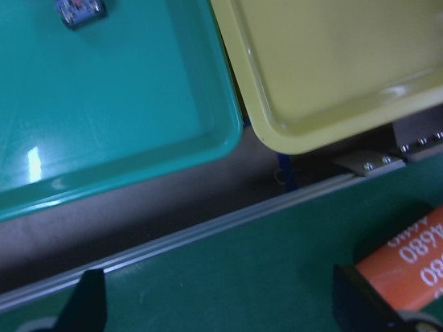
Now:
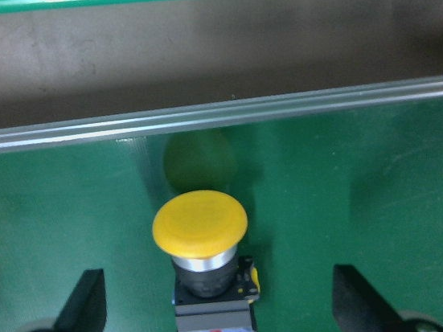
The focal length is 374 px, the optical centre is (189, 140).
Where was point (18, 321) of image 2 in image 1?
out of view
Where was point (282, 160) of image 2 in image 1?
[168, 278]
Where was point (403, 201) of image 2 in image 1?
[243, 286]
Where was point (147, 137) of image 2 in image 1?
hidden
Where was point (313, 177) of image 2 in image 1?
[188, 284]
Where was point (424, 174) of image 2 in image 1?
[249, 268]
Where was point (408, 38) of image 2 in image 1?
[241, 181]
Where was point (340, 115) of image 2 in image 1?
[191, 247]
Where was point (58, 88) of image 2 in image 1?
[35, 256]
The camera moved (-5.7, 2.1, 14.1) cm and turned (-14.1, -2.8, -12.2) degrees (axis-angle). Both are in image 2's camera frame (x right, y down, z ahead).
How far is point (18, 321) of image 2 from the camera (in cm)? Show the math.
Same point in image 1: out of view, so can't triangulate
Depth by eye ≈ 19.9 cm
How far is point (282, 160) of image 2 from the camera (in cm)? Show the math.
Same point in image 1: (168, 278)
Lens distortion: small
Without the rotation = (168, 278) rotated by (14.1, 2.8, 12.2) degrees = (169, 176)
Disparity in x = 169 − 282 = -113 px
Pixels from centre = 169 − 189 = -20 px
Depth = (focal length × move right − pixels from centre × move ahead) ÷ disparity = (374 × (-5.7) − (-20) × 14.1) ÷ (-113) = (-2131.8 − (-282)) ÷ (-113) = -1849.8 ÷ (-113) = 16.4 cm
